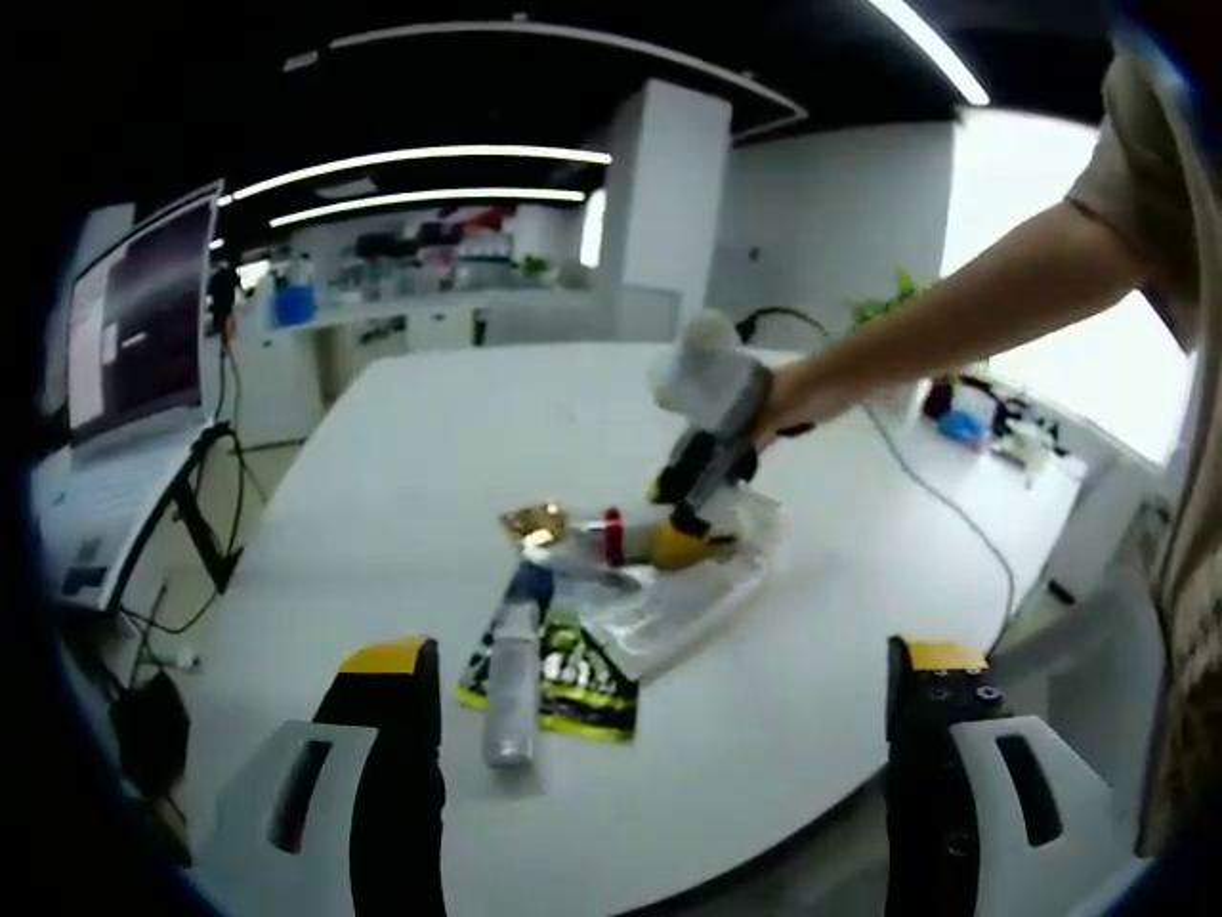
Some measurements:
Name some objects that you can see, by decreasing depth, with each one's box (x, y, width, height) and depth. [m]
1. green plant: [852, 266, 68, 63]; 0.961 m
2. blue container: [938, 409, 47, 40]; 0.777 m
3. gold foil wrapper: [500, 502, 69, 44]; 0.380 m
4. clear plastic bag: [563, 487, 216, 193]; 0.266 m
5. black green snack bag: [456, 562, 184, 179]; 0.226 m
6. clear plastic bottle: [483, 600, 57, 168]; 0.175 m

